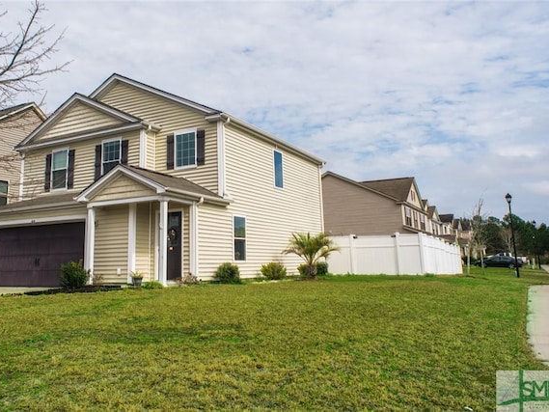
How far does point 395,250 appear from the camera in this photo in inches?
762

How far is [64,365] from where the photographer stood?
4476 mm

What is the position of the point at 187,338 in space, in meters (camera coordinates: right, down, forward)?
(-1.10, 1.68, 5.55)

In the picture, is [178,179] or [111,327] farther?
[178,179]

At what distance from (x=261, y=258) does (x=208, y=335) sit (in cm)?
1113

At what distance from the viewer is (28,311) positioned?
793 cm

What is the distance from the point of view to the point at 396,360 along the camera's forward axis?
177 inches

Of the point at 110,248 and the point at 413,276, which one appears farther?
the point at 413,276

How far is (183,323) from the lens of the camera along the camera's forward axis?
21.0 ft

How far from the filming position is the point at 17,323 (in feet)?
22.0

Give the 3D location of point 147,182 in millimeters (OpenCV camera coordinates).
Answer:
(-3688, -671, 12656)

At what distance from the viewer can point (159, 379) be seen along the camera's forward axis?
397 cm

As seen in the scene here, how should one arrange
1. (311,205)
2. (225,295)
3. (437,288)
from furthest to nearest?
(311,205) → (437,288) → (225,295)

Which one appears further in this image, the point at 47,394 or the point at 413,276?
the point at 413,276

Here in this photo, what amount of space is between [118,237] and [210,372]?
1088 centimetres

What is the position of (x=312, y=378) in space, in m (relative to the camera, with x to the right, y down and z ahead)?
(0.34, 1.58, 3.94)

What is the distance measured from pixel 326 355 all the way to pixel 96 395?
227cm

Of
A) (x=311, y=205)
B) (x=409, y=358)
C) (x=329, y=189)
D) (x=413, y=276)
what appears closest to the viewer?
(x=409, y=358)

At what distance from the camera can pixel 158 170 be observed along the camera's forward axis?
52.7 ft

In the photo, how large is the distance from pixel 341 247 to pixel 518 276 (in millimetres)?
11146

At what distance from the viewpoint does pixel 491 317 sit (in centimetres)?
717

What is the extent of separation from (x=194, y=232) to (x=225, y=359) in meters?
9.24

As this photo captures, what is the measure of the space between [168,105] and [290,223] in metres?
7.14
